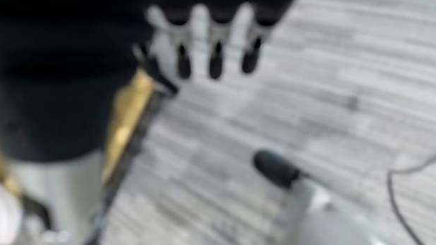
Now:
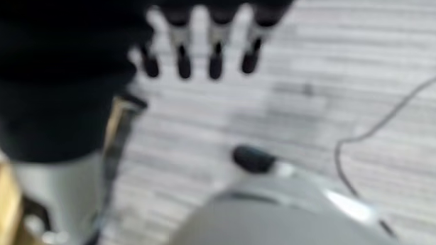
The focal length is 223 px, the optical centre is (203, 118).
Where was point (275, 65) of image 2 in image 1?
[320, 71]
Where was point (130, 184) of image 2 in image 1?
[149, 165]
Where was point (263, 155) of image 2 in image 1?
[286, 165]
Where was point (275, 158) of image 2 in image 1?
[300, 172]
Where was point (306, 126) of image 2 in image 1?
[343, 143]
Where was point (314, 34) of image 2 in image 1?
[373, 43]
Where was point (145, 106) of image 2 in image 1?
[175, 91]
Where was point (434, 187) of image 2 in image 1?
out of view
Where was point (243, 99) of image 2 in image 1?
[277, 102]
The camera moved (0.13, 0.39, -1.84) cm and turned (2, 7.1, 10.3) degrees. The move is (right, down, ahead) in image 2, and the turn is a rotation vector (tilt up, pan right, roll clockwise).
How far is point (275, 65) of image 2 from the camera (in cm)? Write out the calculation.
Match in image 1: (320, 71)
Lens distortion: small
With the camera's turn undone = (320, 71) rotated by (-2, -7.1, -10.3) degrees = (277, 65)
Shift in x = 277 - 275 = 2 px, too small to triangulate
Depth ≈ 69.3 cm
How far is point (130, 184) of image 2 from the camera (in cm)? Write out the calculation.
Match in image 1: (149, 165)
Lens distortion: small
With the camera's turn undone = (149, 165) rotated by (-2, -7.1, -10.3) degrees = (129, 187)
Shift in y = 187 - 184 = 3 px, too small to triangulate
Depth ≈ 72.4 cm
